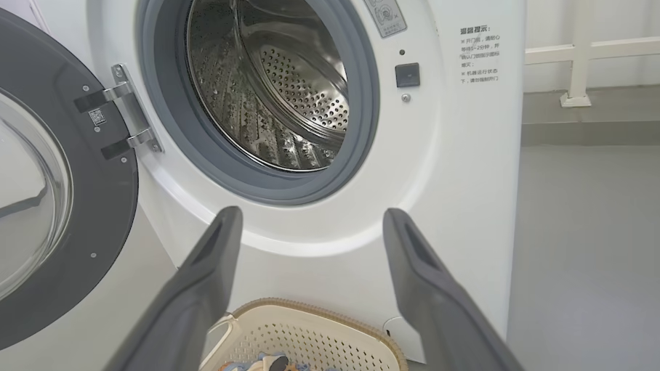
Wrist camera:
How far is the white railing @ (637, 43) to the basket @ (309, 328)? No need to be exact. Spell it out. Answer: One hundred one centimetres
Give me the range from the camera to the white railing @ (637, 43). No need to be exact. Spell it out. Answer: Eighty-seven centimetres
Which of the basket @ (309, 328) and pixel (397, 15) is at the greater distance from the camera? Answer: The basket @ (309, 328)
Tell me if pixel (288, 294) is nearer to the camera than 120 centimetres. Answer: Yes
